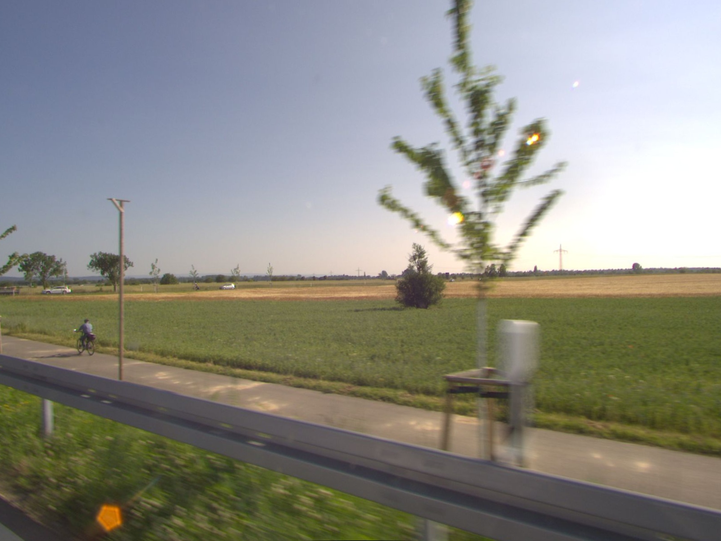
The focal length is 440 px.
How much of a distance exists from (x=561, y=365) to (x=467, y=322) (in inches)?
514

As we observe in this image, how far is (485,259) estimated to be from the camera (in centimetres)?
437

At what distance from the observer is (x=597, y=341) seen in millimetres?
19244

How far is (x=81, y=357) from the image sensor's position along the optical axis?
20.4 m

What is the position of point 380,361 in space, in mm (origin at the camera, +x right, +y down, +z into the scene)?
(729, 3227, 16269)

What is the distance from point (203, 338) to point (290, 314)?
14398mm

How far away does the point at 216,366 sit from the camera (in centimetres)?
1766

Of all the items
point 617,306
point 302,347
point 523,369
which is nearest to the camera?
point 523,369

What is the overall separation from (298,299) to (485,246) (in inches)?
2253

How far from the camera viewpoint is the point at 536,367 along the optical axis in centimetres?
1463

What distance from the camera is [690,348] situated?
58.0ft

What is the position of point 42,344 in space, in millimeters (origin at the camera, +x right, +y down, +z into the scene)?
(-17962, 4008, 24724)

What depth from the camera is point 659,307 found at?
39883mm

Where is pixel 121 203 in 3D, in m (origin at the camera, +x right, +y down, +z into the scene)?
(-4.90, -1.33, 9.07)

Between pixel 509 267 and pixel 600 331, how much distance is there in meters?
22.3

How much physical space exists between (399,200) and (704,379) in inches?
525

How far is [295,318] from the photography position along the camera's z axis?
35018 mm

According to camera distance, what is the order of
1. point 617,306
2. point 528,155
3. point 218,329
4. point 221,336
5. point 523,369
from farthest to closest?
point 617,306 > point 218,329 > point 221,336 > point 523,369 > point 528,155

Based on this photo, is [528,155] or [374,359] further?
[374,359]

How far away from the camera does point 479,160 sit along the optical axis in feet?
15.0

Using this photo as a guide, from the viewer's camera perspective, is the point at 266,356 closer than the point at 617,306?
Yes

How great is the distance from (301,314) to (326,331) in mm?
13001

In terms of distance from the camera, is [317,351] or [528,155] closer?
[528,155]
